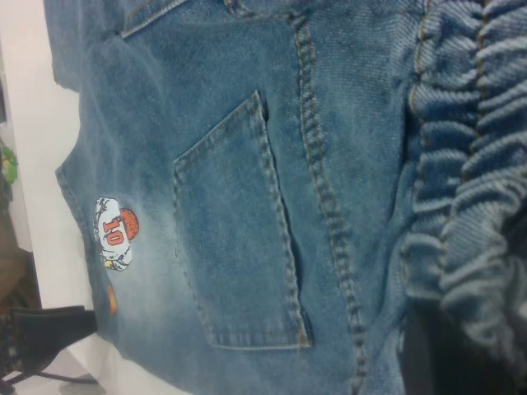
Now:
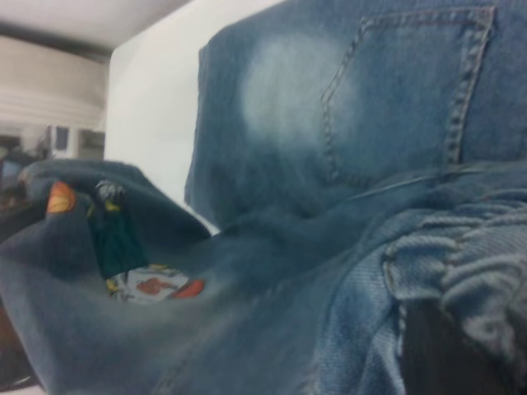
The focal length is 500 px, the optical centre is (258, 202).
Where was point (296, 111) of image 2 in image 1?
out of view
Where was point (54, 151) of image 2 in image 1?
out of view
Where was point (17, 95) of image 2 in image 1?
out of view
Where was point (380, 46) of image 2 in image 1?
out of view
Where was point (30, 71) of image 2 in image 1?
out of view
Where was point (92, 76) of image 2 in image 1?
out of view
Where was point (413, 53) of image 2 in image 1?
out of view
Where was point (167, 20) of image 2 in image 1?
out of view
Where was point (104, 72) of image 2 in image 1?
out of view
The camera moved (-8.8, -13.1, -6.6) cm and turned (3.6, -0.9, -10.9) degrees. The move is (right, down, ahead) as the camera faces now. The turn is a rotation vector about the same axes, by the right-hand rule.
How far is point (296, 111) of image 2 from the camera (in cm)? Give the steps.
In image 1: out of view, so can't triangulate
Depth: about 42.5 cm
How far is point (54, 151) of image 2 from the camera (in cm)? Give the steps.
In image 1: out of view, so can't triangulate
Depth: about 186.3 cm
